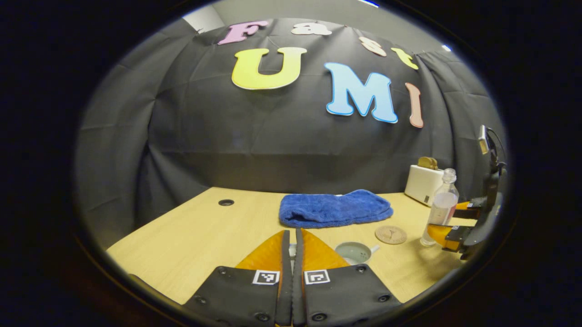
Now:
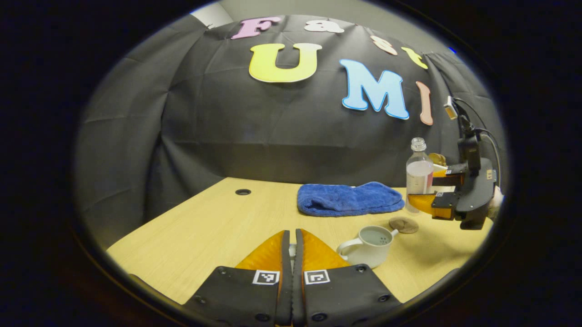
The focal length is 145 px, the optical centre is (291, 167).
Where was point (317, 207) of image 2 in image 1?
[298, 218]
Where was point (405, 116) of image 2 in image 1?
[394, 119]
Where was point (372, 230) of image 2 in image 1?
[351, 246]
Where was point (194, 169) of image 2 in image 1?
[180, 179]
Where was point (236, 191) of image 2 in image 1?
[220, 202]
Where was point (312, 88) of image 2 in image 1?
[296, 94]
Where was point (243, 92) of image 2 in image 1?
[225, 100]
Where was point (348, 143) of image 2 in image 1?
[333, 150]
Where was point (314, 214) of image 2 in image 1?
[294, 226]
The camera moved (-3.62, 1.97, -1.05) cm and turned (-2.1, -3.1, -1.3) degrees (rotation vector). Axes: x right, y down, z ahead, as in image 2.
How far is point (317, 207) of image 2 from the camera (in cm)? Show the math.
In image 1: (298, 218)
Lens distortion: too large to triangulate
Depth ~ 38.9 cm
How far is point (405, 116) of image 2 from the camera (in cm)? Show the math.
In image 1: (394, 119)
Lens distortion: too large to triangulate
Depth ~ 52.8 cm
